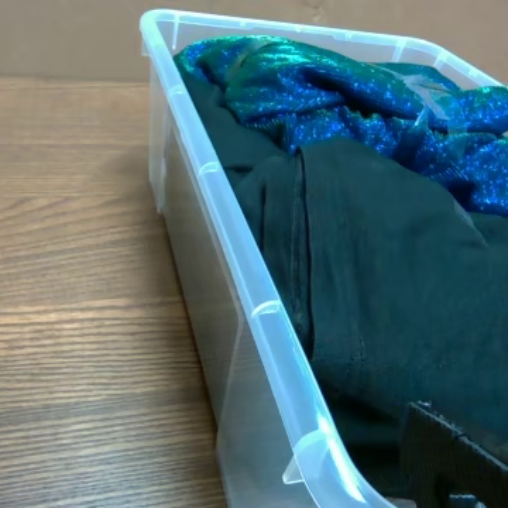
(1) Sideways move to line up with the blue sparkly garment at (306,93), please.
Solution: Right: 63 mm
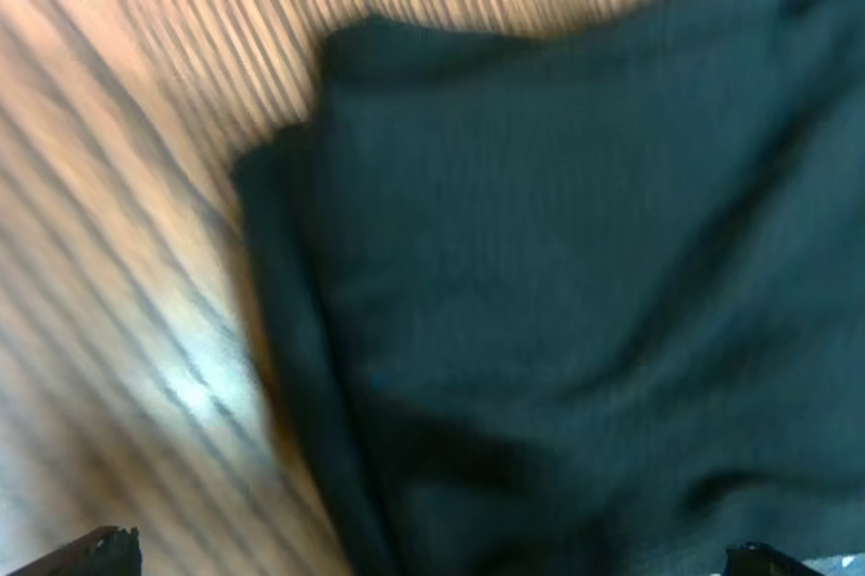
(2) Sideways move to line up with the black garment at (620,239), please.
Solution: Right: 37 mm
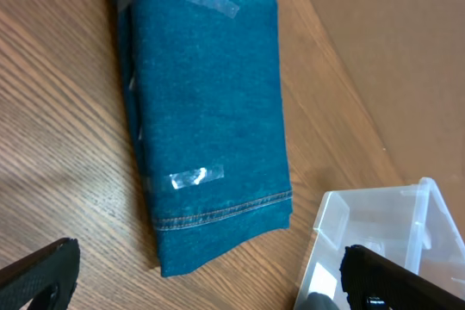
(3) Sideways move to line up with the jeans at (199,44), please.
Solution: Left: 11 mm
